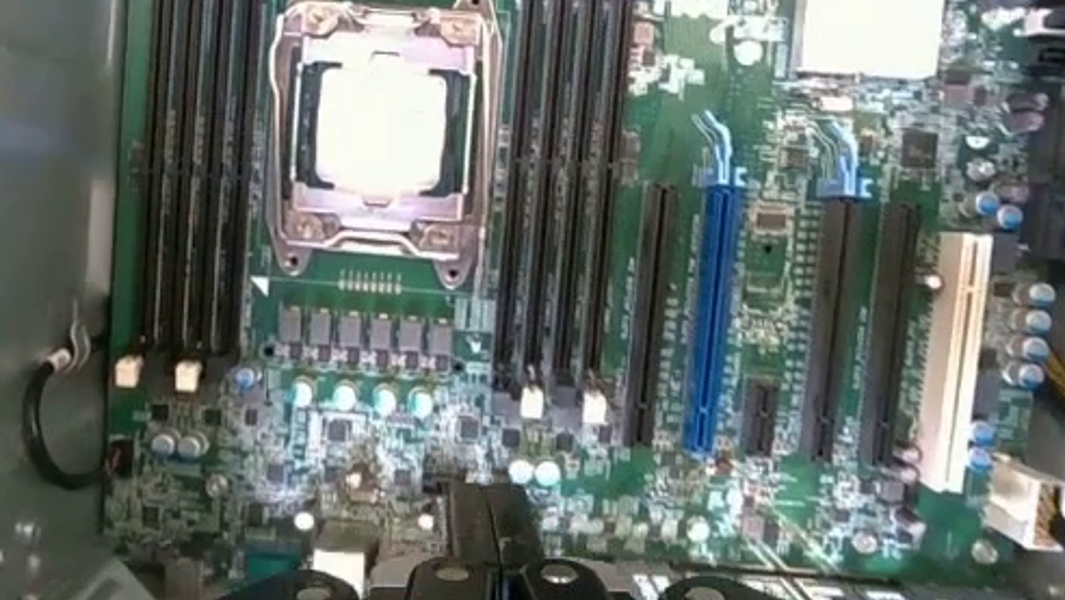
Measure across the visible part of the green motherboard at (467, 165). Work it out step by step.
Physical size ≈ 30.9 cm
Edges: (122, 165), (1024, 165)
Size in pixels = 1024 - 122 = 902 px
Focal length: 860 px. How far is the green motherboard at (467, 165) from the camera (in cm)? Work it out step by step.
Depth = focal length * physical size / size in pixels = 860 * 30.9 / 902 = 29.5 cm
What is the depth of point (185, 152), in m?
0.293
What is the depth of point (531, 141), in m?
0.288
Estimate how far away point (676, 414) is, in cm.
29.5
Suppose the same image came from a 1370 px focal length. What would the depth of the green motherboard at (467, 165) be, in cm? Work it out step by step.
Depth = focal length * physical size / size in pixels = 1370 * 30.9 / 902 = 46.9 cm
